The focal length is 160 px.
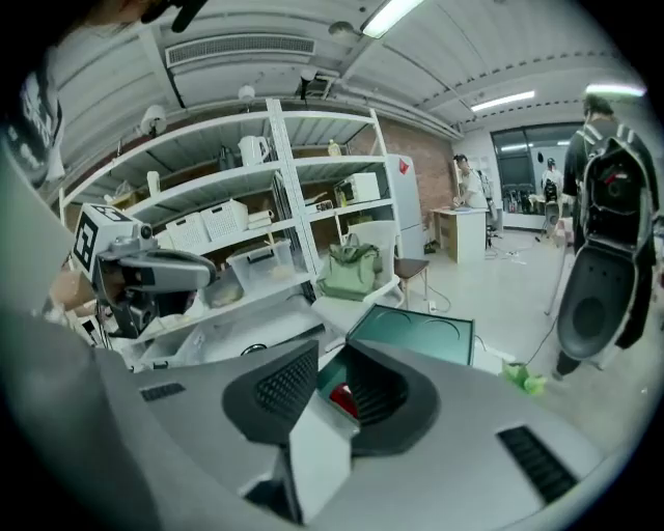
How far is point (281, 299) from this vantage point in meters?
1.69

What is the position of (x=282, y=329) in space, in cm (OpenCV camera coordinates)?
(-42.1, 58.6, 124.8)

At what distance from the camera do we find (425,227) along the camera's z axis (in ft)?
8.53

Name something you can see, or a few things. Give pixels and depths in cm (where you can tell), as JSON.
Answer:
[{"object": "green box", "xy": [415, 332], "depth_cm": 28.6}, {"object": "red bottle", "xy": [339, 397]}]

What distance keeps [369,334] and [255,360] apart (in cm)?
30.0

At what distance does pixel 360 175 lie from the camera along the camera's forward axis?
49.27 inches

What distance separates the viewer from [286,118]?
915 mm

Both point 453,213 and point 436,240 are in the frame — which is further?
point 436,240

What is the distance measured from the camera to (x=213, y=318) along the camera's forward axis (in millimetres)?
1330

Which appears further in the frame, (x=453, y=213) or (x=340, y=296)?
(x=453, y=213)

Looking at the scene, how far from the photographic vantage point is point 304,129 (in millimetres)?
1153

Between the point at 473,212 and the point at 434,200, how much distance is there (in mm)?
1221

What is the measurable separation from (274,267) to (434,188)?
126.88 inches

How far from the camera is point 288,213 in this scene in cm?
155.2

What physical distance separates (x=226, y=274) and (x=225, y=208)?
413 millimetres

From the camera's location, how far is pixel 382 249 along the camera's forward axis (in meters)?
0.94

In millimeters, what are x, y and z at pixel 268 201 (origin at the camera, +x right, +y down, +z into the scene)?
(-652, -608, 1484)

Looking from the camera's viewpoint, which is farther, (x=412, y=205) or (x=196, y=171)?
(x=412, y=205)
